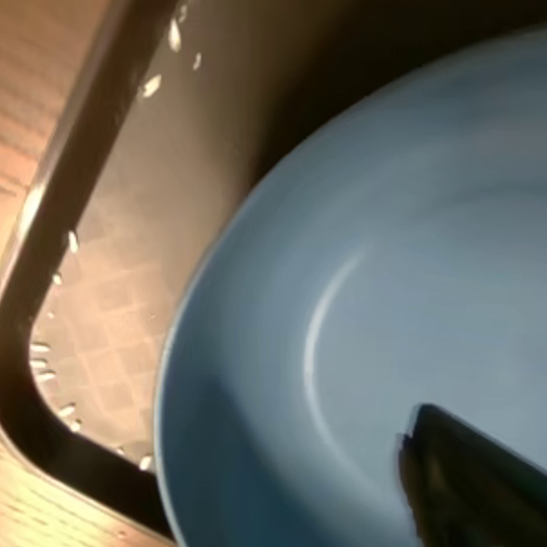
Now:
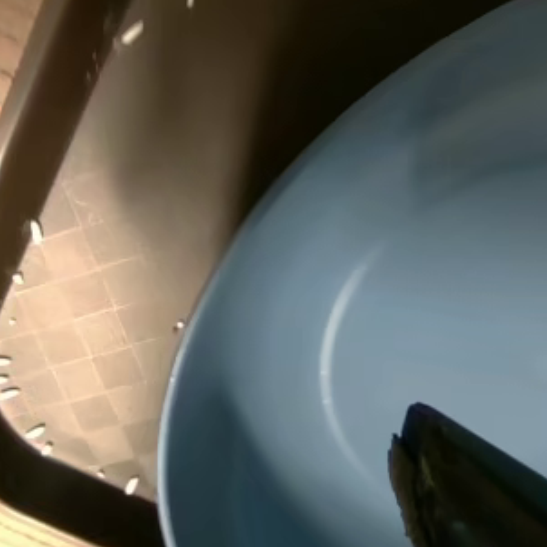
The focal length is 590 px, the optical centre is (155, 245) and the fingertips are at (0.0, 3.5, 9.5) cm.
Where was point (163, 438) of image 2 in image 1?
[157, 426]
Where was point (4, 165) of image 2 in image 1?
[49, 186]
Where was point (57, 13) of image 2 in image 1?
[93, 71]
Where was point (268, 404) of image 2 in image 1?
[258, 393]
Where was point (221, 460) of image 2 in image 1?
[217, 448]
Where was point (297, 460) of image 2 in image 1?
[287, 451]
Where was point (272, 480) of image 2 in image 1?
[266, 469]
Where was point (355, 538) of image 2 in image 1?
[341, 525]
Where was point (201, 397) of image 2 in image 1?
[194, 387]
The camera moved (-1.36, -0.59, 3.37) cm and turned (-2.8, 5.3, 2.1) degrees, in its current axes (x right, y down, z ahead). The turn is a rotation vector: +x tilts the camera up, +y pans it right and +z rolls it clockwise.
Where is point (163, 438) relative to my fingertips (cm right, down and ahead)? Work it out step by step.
Match in image 1: (157, 426)
Lens distortion: small
Without the rotation = (157, 426) rotated by (2.8, -5.3, -2.1) degrees = (109, 396)
Shift in x = 109 - 163 = -54 px
Pixels from centre = 109 - 155 = -46 px
Depth = (focal length · move right - pixels from centre · move ahead) / shift = (590 · (-1.36) - (-46) · 3.37) / (-54) = (-802.4 - (-155.02)) / (-54) = -647.38 / (-54) = 12.0 cm
Right of the camera = (x - centre x) · depth / focal length = (163 - 155) · 12.0 / 590 = 0.2 cm
Down from the camera = (y - centre y) · depth / focal length = (438 - 245) · 12.0 / 590 = 3.9 cm
Offset = (right, down, depth) - fingertips = (0.2, 3.9, 12.0) - (0.0, 3.5, 9.5) = (0.2, 0.4, 2.5) cm
Between the fingers? no
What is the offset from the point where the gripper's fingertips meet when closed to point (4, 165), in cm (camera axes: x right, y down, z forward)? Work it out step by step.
Match in image 1: (49, 186)
Lens distortion: small
Without the rotation = (49, 186) rotated by (2.8, -5.3, -2.1) degrees = (-12, 160)
Shift in x = -12 - 4 = -16 px
Pixels from centre = -12 - 155 = -167 px
Depth = (focal length · move right - pixels from centre · move ahead) / shift = (590 · (-1.36) - (-167) · 3.37) / (-16) = (-802.4 - (-562.79)) / (-16) = -239.61 / (-16) = 15.0 cm
Right of the camera = (x - centre x) · depth / focal length = (4 - 155) · 15.0 / 590 = -3.8 cm
Down from the camera = (y - centre y) · depth / focal length = (165 - 245) · 15.0 / 590 = -2.0 cm
Offset = (right, down, depth) - fingertips = (-3.8, -2.0, 15.0) - (0.0, 3.5, 9.5) = (-3.8, -5.5, 5.5) cm
Between the fingers? no
